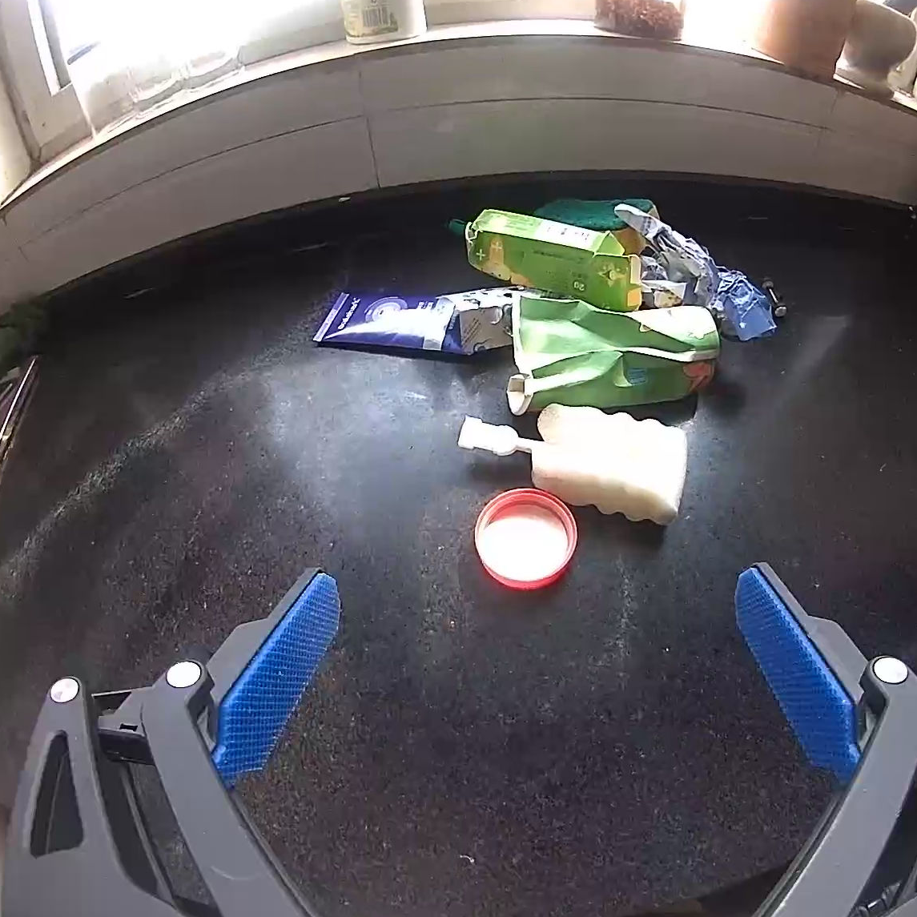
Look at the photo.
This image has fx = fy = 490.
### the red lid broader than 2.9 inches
Nope

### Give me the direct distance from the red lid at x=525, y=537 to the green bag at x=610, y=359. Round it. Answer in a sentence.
The 3D distance between the red lid and the green bag comes to 4 inches.

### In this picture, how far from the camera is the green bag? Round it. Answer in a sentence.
In camera coordinates, the green bag has a depth of 11 inches.

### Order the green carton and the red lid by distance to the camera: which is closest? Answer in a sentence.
The nearer to the camera, of the green carton and the red lid, is the red lid.

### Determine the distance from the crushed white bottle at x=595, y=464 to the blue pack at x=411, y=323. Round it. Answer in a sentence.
From the crushed white bottle to the blue pack it is 7 inches.

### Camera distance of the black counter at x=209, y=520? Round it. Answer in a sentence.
The distance from the camera to the black counter comes out to 10 inches.

